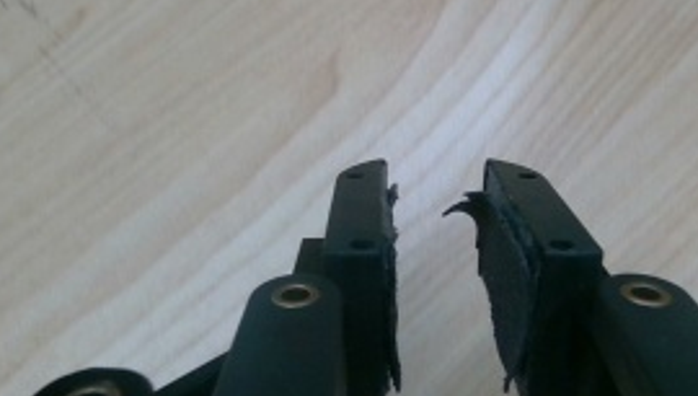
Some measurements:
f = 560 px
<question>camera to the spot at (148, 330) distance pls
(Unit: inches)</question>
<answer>It's roughly 6.2 inches from the lens.</answer>
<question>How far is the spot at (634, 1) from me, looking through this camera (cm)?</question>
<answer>Depth: 17.8 centimetres.</answer>
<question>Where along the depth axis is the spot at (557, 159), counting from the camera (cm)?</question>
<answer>15.7 centimetres from the camera.</answer>
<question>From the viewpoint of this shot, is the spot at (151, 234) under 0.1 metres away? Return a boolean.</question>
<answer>false</answer>
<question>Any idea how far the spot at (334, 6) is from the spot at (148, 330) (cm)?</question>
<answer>About 12.4 centimetres, straight-line.</answer>
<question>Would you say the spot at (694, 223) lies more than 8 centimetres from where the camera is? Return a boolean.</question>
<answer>true</answer>
